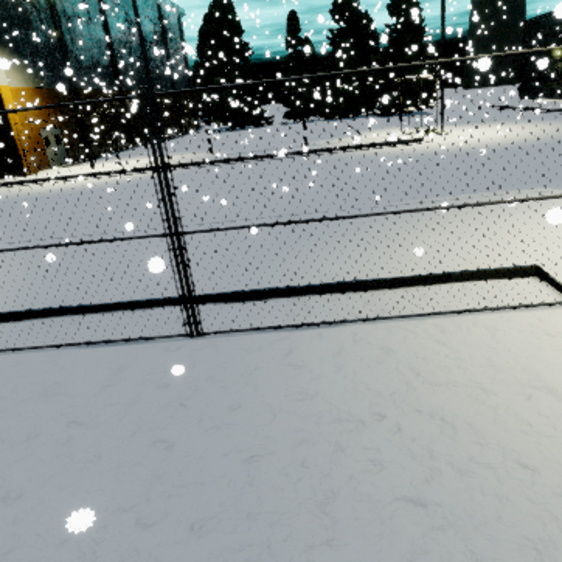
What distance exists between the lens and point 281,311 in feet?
23.6

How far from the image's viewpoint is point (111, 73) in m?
46.7

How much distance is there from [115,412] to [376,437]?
2.72m

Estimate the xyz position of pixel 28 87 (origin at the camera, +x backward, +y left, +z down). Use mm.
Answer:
(-32979, 16009, -12197)

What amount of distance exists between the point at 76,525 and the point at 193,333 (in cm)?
371

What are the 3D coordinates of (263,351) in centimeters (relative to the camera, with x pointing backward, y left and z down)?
(-609, 21, 88)

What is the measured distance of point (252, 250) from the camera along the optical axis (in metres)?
9.83

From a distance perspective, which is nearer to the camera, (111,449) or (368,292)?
(111,449)

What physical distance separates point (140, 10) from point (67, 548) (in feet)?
203

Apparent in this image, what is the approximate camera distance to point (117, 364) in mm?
6219

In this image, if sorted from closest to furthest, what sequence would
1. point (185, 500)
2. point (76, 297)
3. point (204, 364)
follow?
point (185, 500) → point (204, 364) → point (76, 297)

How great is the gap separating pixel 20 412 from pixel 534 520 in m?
5.03

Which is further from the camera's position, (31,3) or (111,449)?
(31,3)

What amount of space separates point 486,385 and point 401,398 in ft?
2.84

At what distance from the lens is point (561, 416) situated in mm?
4218

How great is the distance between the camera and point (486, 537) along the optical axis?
317 cm

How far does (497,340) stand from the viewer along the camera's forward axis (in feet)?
18.4

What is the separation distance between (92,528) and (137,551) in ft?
1.64

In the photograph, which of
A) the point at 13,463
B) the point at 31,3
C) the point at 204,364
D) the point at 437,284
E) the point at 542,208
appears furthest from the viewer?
the point at 31,3

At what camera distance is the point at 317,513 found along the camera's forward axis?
356 centimetres

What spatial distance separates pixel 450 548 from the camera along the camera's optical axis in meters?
3.11

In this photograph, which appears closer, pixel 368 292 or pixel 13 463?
pixel 13 463

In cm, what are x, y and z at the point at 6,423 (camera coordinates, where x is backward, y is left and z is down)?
(-523, 286, 150)
